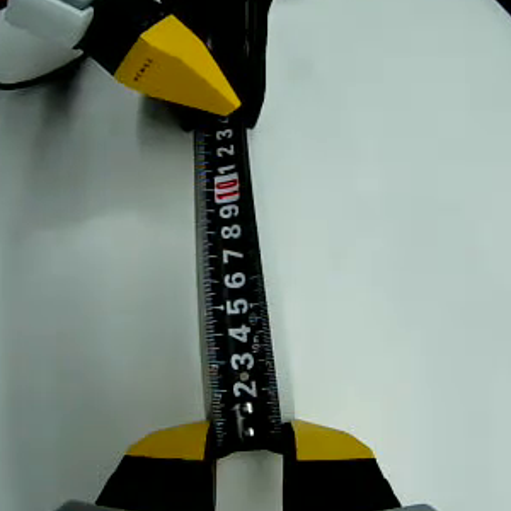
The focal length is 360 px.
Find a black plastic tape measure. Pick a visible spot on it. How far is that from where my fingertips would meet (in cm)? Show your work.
Where the fingertips would meet: pixel (262, 405), depth ≈ 12.5 cm
Black plastic tape measure: pixel (244, 406), depth ≈ 11.0 cm
Forward = object depth - fingertip depth = 11.0 - 12.5 = -1.5 cm
Right of the fingertips ≈ -0.6 cm
Down from the fingertips ≈ -0.8 cm
Total distance = √(forward² + right² + down²) = √((-1.5)² + (-0.6)² + (-0.8)²) = 1.8 cm
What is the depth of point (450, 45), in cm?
20.3
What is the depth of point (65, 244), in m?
0.15
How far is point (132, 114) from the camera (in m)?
0.18
